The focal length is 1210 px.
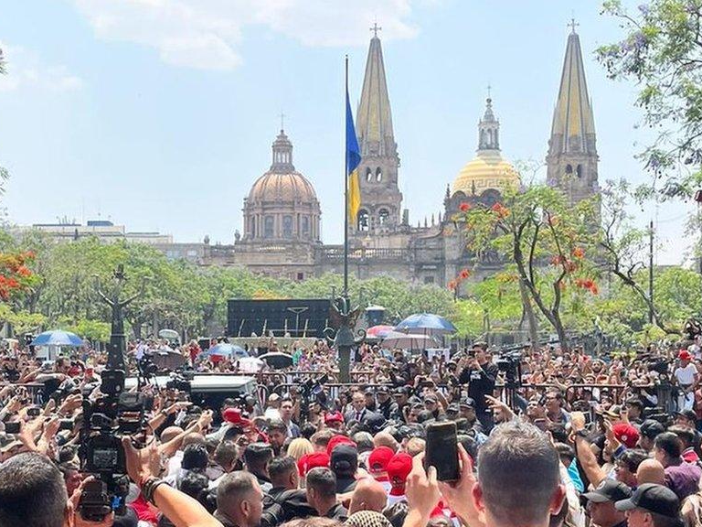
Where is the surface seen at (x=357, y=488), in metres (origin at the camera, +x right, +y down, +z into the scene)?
(0.03, 1.14, 6.18)

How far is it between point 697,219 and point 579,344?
28.1m

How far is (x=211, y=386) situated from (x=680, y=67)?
1164cm

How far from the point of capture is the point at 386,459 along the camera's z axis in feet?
25.4

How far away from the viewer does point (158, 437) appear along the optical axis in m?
10.4

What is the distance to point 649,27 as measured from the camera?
2265 cm

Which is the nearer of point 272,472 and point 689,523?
point 689,523

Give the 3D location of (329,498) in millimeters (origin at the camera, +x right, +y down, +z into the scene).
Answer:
(-120, 1303, 6738)

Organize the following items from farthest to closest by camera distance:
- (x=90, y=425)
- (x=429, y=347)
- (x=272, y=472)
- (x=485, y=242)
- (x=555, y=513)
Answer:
(x=429, y=347)
(x=485, y=242)
(x=272, y=472)
(x=90, y=425)
(x=555, y=513)

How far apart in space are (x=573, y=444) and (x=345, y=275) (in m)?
18.6

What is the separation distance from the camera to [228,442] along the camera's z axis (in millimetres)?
8967

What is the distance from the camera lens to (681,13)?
2239 centimetres

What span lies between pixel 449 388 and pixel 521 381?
4.59 ft

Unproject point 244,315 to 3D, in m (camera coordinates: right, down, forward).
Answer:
(-4.54, 2.20, 51.56)

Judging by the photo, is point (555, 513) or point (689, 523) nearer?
point (555, 513)

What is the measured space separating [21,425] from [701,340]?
21.2m

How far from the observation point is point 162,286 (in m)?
78.8

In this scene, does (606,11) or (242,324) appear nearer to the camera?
(606,11)

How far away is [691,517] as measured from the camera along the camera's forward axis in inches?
258

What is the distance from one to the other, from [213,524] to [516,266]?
3447 centimetres

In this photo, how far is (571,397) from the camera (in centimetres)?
1724

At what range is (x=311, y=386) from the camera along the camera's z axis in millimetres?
18693

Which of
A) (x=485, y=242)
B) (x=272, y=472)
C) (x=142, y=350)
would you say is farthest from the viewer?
(x=485, y=242)
